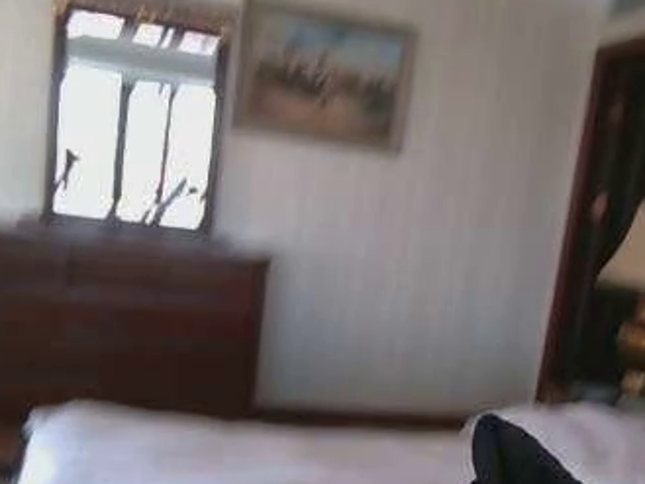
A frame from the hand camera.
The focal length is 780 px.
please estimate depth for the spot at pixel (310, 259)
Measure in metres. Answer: 3.799 metres
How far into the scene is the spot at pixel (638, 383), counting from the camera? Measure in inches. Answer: 106.7 inches
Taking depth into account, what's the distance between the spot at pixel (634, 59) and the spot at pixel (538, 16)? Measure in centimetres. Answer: 55.4 centimetres
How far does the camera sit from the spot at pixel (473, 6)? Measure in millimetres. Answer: 3807 millimetres
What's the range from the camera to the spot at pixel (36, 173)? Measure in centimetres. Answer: 357.4 centimetres
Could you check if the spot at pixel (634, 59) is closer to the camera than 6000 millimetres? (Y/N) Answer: Y
